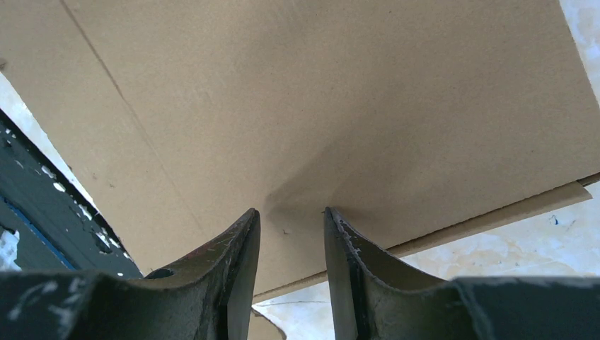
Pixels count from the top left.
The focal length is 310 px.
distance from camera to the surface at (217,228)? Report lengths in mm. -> 167
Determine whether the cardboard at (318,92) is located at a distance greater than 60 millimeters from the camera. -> Yes
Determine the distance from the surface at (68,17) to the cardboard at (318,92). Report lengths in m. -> 0.130
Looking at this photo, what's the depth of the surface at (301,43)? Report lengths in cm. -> 12.9
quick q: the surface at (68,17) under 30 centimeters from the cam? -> Yes
